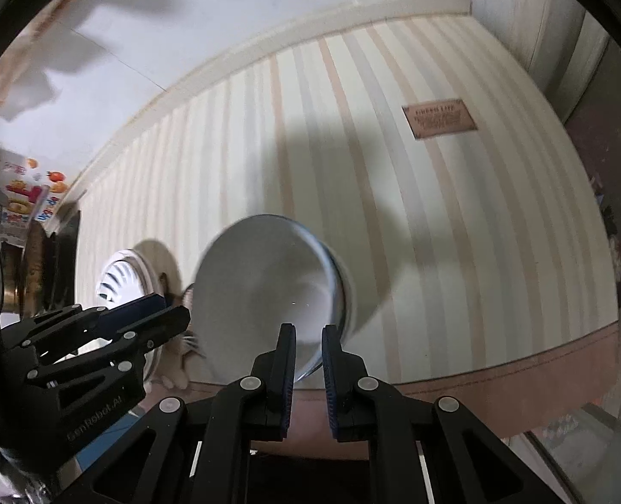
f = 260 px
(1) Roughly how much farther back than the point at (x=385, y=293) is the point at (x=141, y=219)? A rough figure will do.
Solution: Roughly 148 mm
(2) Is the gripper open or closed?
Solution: It is slightly open, with a narrow gap between the finger tips.
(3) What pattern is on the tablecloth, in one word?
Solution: Stripes
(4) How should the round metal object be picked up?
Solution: Grip it firmly by its rim and lift it slowly, keeping it level.
